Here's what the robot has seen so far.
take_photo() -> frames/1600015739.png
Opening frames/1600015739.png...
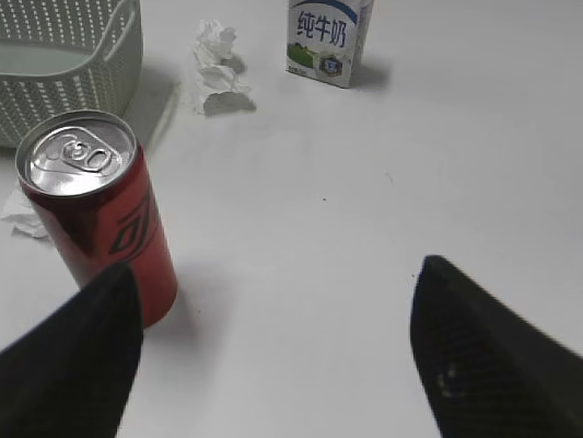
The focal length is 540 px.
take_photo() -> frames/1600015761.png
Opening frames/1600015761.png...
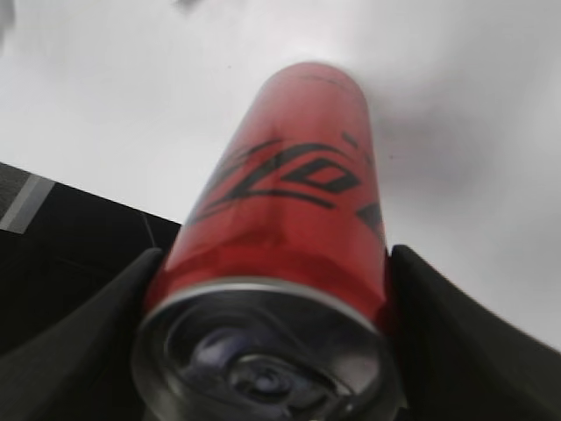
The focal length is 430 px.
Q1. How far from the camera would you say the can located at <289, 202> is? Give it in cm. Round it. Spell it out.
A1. Ten centimetres.

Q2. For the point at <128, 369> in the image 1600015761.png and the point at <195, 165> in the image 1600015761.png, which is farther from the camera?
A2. The point at <195, 165> in the image 1600015761.png.

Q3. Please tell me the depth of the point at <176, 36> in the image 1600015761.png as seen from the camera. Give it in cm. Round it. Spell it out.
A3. Twenty centimetres.

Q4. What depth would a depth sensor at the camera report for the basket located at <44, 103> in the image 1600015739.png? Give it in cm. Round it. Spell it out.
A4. Thirty-six centimetres.

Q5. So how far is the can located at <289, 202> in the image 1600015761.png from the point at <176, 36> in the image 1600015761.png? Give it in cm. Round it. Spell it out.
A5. Fourteen centimetres.

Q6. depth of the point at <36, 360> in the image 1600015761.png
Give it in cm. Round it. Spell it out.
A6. Seven centimetres.

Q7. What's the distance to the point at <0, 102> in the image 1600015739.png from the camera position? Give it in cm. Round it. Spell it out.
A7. Thirty-seven centimetres.

